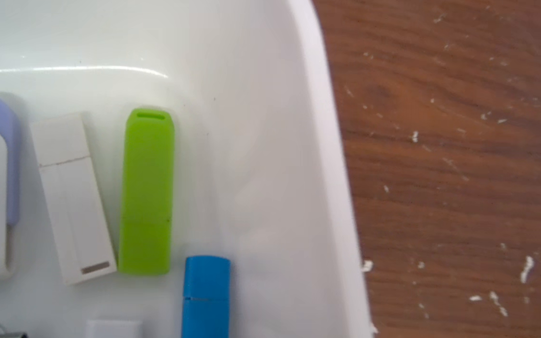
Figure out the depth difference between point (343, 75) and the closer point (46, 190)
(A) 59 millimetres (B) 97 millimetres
(A)
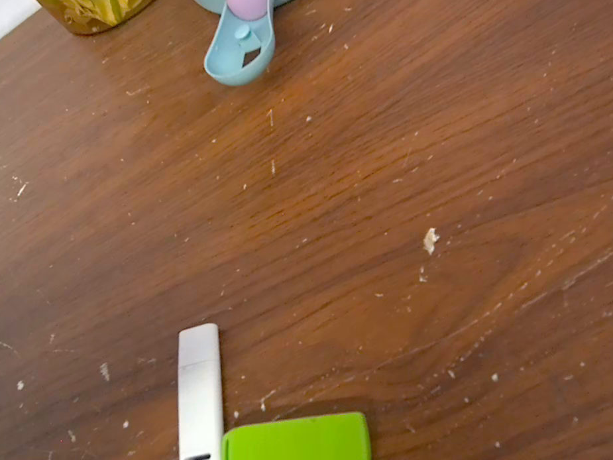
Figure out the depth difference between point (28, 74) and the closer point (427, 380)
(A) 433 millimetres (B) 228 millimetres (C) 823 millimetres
(B)
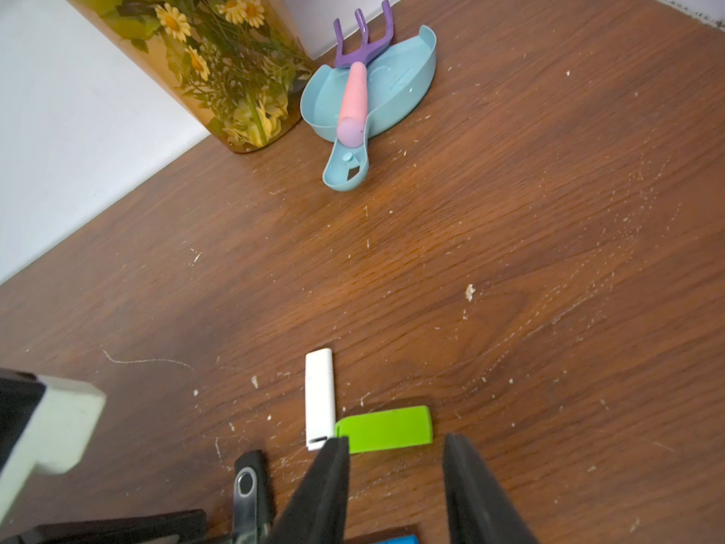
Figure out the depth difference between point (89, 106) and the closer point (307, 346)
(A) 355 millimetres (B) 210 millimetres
(B)
